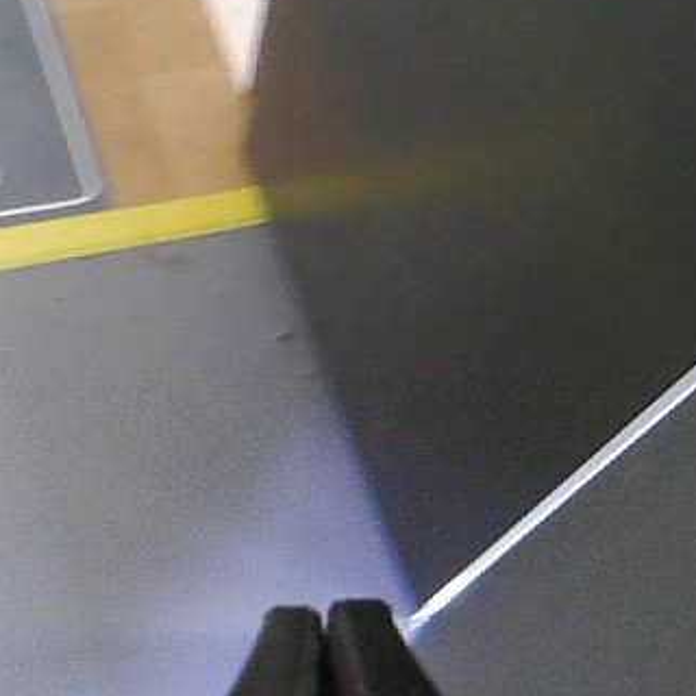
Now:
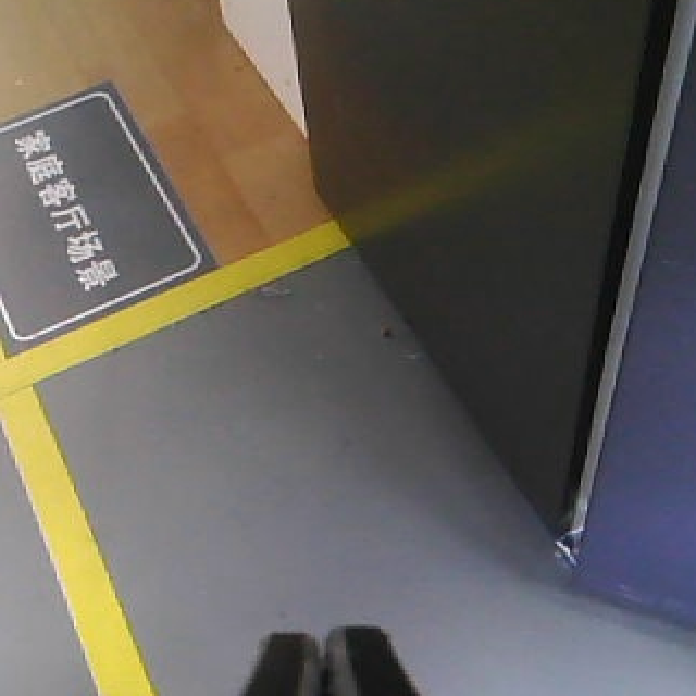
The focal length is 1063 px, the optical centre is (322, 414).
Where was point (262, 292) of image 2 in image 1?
[158, 252]
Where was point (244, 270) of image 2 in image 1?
[142, 220]
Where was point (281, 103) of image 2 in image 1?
[217, 25]
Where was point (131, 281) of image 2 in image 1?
[10, 196]
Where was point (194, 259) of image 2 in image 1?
[87, 191]
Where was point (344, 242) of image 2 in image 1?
[262, 216]
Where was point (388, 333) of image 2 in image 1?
[288, 338]
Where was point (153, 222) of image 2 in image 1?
[45, 132]
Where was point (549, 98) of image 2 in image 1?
[617, 267]
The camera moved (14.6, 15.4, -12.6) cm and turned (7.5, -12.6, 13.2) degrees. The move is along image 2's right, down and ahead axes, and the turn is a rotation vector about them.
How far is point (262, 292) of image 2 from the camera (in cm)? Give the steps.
Same point in image 1: (158, 252)
Lens distortion: small
With the camera's turn undone = (158, 252) rotated by (-7.5, 12.6, -13.2) degrees = (376, 407)
Parallax in y = 407 - 292 = 115 px
Pixels from centre = 407 - 414 = -7 px
Depth = (focal length * move down - pixels from centre * move ahead) / parallax = (1063 * 15.4 - (-7) * (-12.6)) / 115 = (16370.2 - 88.2) / 115 = 16282 / 115 = 141.6 cm
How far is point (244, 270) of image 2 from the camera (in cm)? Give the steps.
Same point in image 1: (142, 220)
Lens distortion: small
With the camera's turn undone = (142, 220) rotated by (-7.5, 12.6, -13.2) degrees = (354, 381)
Parallax in y = 381 - 270 = 111 px
Pixels from centre = 381 - 414 = -33 px
Depth = (focal length * move down - pixels from centre * move ahead) / parallax = (1063 * 15.4 - (-33) * (-12.6)) / 111 = (16370.2 - 415.8) / 111 = 15954.4 / 111 = 143.7 cm
